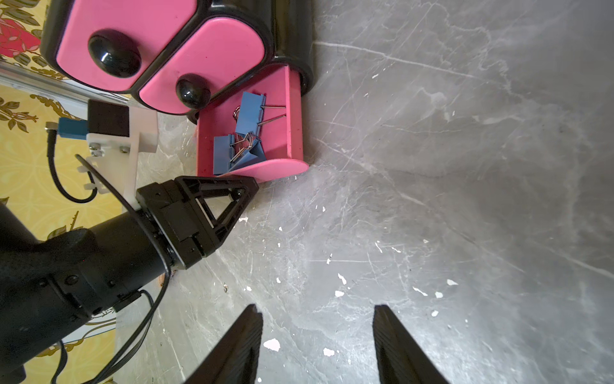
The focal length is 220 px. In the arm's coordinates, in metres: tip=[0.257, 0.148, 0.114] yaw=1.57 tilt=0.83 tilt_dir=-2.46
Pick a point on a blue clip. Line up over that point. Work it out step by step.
Blue clip: at (222, 141)
Going straight down, the gripper lands at: (389, 273)
Offset right in the picture: about -0.208 m
Offset up in the picture: about 0.142 m
Picture right, in the arm's axes = (cos(yaw), sin(yaw)) = (cos(1.57), sin(1.57)) = (0.001, 1.000)
Picture up, in the arm's axes = (-sin(yaw), cos(yaw)) = (-1.000, 0.001)
Move = offset right * picture right + offset up * picture up = -0.208 * (0.001, 1.000) + 0.142 * (-1.000, 0.001) = (-0.142, -0.208) m
Target = tip + move = (0.257, 0.148) + (-0.142, -0.208) = (0.115, -0.060) m
Distance to move = sqrt((-0.142)^2 + (-0.208)^2) = 0.252 m
Already lined up (within 0.02 m)? 0.252 >= 0.02, so no
